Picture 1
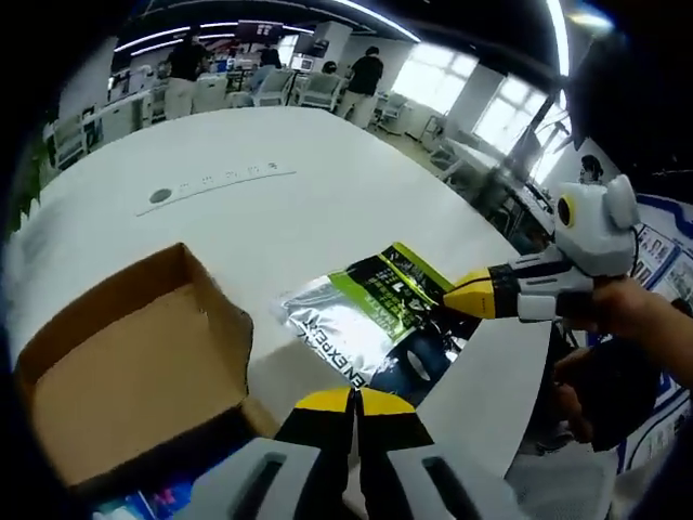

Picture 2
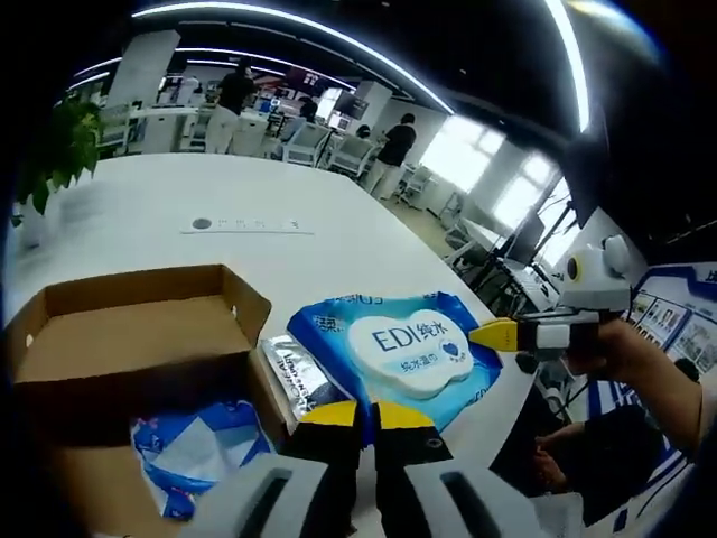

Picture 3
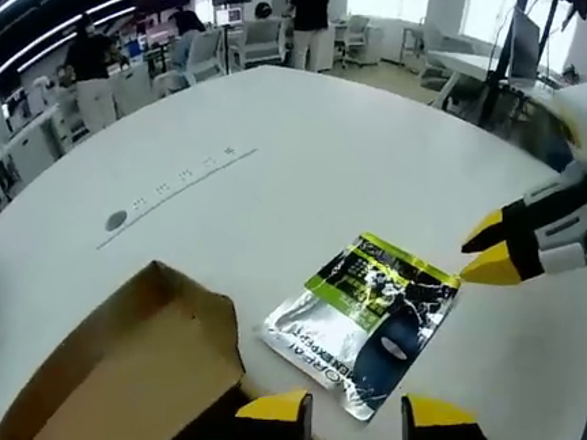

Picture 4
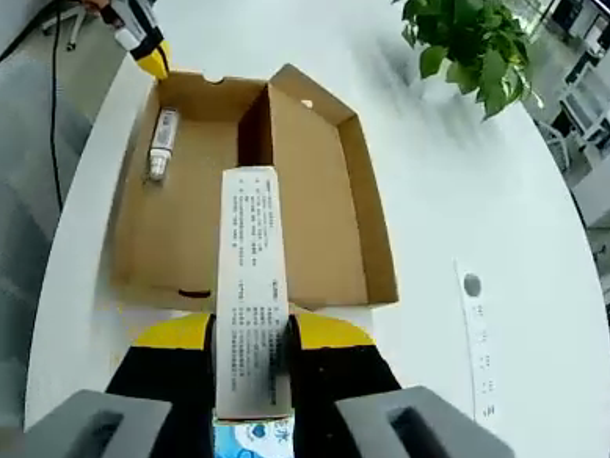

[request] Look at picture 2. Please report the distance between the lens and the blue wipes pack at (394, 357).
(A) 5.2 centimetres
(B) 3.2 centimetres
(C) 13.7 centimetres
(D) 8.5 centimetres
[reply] (C) 13.7 centimetres
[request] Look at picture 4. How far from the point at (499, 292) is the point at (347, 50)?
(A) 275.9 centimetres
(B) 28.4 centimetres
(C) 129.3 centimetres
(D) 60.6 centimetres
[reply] (D) 60.6 centimetres
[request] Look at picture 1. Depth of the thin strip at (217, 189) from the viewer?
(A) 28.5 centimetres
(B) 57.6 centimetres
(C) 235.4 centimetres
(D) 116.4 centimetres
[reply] (A) 28.5 centimetres
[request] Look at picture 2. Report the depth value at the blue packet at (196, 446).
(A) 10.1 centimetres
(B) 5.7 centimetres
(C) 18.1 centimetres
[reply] (A) 10.1 centimetres
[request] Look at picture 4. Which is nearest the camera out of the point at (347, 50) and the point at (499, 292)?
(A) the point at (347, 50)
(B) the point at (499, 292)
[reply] (B) the point at (499, 292)
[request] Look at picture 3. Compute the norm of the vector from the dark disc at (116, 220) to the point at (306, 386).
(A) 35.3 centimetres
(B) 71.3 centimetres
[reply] (A) 35.3 centimetres
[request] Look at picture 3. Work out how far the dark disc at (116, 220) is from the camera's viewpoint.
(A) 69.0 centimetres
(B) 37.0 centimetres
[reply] (B) 37.0 centimetres
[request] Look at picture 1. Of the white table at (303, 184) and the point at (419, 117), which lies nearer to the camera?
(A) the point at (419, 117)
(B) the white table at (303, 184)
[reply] (B) the white table at (303, 184)
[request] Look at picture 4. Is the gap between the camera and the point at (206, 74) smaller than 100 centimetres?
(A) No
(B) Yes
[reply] (B) Yes
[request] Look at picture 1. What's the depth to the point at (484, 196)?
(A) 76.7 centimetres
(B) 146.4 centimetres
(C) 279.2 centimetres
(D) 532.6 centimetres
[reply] (A) 76.7 centimetres
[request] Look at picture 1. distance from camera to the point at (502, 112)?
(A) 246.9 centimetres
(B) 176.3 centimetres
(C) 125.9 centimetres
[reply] (A) 246.9 centimetres
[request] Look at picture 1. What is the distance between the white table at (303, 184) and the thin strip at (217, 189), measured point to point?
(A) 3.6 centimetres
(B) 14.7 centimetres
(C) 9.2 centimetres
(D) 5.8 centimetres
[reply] (B) 14.7 centimetres
